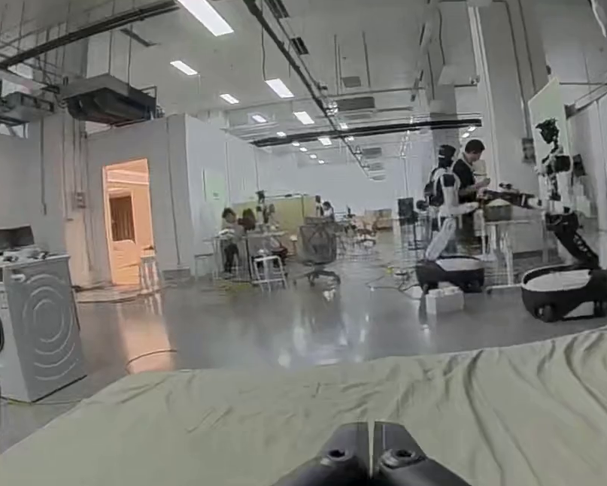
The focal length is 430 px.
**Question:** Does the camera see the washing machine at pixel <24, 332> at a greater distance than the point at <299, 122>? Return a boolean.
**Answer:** false

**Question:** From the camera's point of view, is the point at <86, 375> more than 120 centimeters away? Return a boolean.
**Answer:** true

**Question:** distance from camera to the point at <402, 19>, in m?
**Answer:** 7.572 meters

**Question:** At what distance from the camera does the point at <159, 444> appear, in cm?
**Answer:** 85.5 centimeters

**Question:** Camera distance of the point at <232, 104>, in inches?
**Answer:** 328.7 inches

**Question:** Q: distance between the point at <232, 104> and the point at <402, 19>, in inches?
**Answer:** 150.4 inches

